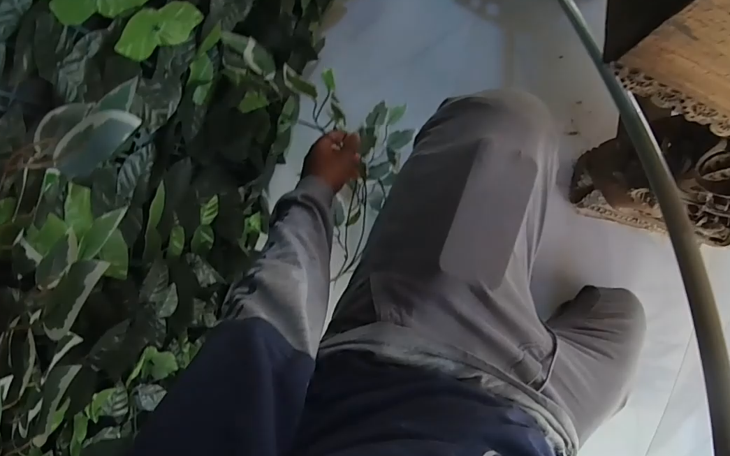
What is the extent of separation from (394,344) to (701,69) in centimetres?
33.8

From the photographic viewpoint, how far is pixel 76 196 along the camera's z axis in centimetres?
30.4

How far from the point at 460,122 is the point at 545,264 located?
38.6 cm

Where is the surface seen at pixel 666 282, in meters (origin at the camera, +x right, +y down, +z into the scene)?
(0.611, 0.088, 0.713)

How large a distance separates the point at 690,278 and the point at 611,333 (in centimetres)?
37.8

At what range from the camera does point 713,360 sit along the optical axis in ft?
0.56

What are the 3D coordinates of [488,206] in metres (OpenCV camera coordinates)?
(0.119, -0.022, 0.406)

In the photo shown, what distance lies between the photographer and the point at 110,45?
0.28 meters

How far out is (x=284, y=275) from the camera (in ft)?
1.22

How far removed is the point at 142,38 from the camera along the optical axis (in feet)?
1.03

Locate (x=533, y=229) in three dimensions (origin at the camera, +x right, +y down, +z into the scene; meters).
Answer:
(0.180, -0.002, 0.437)

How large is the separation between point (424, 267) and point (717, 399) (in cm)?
28.1

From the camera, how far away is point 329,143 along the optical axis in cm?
58.4

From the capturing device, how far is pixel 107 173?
34.2 centimetres

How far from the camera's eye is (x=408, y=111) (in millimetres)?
717

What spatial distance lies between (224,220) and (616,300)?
61.5 cm

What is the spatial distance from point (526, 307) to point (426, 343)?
12.6 cm

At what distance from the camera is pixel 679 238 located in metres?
0.22
